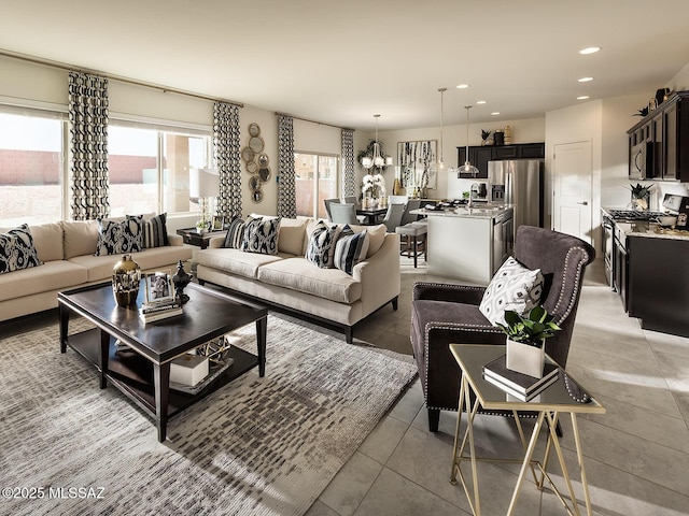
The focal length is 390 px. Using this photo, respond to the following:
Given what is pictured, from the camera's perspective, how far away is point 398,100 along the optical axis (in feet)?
20.4

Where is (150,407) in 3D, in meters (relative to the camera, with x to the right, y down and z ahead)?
(-1.00, 0.78, 2.00)

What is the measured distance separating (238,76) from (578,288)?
4.49m

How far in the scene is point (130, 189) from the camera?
17.5ft

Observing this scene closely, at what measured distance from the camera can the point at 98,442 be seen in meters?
1.95

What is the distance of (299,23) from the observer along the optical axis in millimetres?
3176

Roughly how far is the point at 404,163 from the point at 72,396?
871 centimetres

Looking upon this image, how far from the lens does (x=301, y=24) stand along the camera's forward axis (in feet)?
10.5

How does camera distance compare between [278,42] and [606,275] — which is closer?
[278,42]

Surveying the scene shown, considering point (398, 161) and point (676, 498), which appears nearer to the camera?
point (676, 498)

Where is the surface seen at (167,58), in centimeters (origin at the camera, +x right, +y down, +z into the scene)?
(-187, -211, 408)

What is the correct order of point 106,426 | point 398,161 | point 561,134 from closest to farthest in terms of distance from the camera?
point 106,426 < point 561,134 < point 398,161

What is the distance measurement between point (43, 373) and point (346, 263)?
2311mm

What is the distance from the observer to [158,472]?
1.76m

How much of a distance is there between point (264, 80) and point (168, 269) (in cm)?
265

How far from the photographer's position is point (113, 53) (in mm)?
3906

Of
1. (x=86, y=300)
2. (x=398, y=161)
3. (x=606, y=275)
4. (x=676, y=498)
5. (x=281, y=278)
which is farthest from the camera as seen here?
(x=398, y=161)

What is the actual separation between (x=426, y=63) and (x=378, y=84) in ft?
3.40

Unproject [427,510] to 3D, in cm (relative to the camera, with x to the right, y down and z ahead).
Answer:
(34, 102, 155)

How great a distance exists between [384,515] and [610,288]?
14.1 ft

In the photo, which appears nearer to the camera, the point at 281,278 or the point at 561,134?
the point at 281,278

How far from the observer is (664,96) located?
4.41 metres

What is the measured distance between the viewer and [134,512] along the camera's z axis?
1.54m
